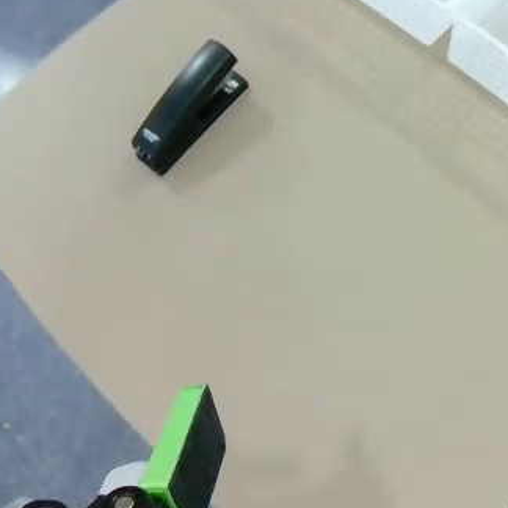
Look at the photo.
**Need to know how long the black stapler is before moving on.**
11.7 cm

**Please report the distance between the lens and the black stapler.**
45.9 cm

